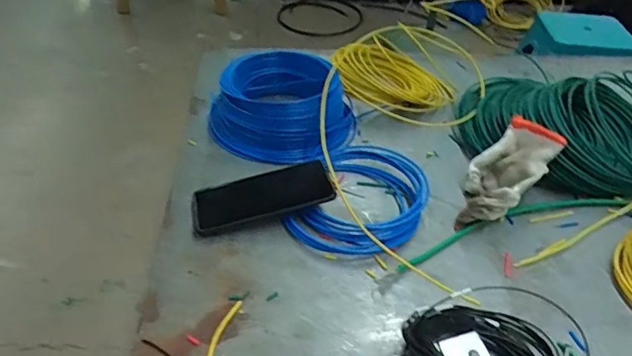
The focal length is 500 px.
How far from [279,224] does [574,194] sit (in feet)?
1.279

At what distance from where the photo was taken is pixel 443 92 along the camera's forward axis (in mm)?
821

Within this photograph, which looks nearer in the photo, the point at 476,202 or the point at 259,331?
the point at 259,331

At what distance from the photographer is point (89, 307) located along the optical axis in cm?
113.7

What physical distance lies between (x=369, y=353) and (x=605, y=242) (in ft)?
1.080

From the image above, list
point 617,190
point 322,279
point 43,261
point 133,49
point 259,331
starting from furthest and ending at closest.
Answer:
point 133,49
point 43,261
point 617,190
point 322,279
point 259,331

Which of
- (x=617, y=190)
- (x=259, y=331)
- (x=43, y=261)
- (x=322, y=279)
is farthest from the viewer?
(x=43, y=261)

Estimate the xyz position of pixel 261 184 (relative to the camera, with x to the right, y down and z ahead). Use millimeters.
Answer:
(-66, 8, 613)

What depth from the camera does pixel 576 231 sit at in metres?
0.608

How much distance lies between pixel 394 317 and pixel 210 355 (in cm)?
18.2

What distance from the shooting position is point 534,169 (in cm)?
59.3

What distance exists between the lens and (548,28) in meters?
1.725

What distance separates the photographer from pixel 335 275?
1.767ft

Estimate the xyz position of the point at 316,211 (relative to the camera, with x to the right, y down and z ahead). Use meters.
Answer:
(0.001, 0.038, 0.565)

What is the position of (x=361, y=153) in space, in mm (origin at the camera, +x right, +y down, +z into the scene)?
(61, -32, 671)

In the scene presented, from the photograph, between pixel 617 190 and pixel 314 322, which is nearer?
pixel 314 322

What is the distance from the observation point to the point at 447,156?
703 mm

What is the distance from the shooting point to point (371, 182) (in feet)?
2.136

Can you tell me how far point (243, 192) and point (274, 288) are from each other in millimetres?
147

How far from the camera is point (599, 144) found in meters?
0.680

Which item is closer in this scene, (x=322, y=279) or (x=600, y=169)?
(x=322, y=279)

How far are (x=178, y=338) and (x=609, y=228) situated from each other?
515 mm

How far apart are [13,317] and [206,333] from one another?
86.9 centimetres
